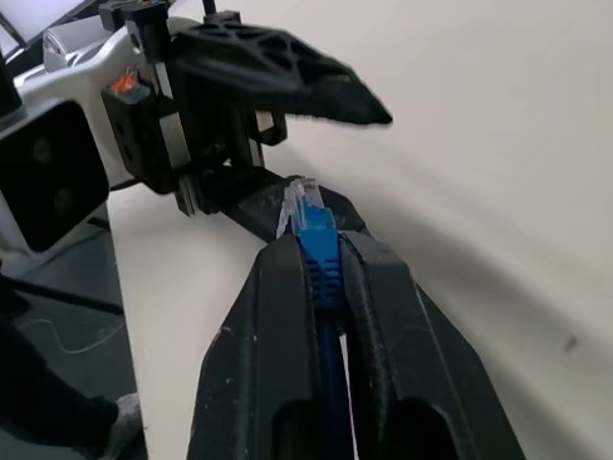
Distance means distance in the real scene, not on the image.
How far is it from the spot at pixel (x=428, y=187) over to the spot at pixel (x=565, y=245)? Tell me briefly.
My estimate is 6.7 centimeters.
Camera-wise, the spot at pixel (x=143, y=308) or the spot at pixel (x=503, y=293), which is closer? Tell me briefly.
Going with the spot at pixel (x=503, y=293).
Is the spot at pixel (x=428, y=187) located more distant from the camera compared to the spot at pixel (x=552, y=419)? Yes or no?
yes
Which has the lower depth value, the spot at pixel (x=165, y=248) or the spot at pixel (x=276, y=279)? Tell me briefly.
The spot at pixel (x=276, y=279).
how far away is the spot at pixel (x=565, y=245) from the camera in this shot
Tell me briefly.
I'd estimate 19.6 centimeters.
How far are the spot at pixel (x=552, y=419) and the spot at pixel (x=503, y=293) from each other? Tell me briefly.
It comes to 4.8 centimeters.
